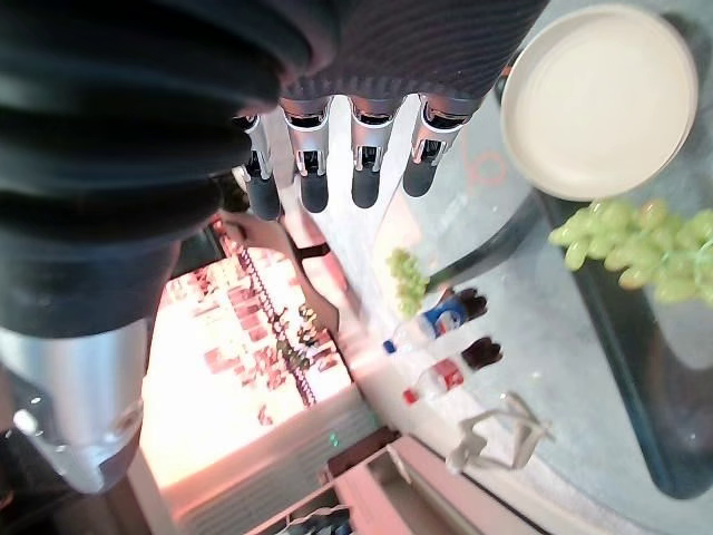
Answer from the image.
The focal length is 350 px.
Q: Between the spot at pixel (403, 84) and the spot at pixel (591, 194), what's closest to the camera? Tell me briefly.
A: The spot at pixel (403, 84) is closest.
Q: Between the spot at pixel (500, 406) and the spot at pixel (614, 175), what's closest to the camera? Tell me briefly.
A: The spot at pixel (614, 175) is closest.
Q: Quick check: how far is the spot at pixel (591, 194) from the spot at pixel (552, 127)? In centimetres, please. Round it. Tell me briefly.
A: Just about 10 cm.
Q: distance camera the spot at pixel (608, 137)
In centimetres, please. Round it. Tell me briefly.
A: 38 cm from the camera.
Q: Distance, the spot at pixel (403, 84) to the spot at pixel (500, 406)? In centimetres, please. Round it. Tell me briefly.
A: 81 cm or so.
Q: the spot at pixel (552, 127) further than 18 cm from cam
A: Yep
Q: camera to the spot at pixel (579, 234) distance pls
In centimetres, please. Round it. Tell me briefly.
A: The camera is 42 cm from the spot at pixel (579, 234).
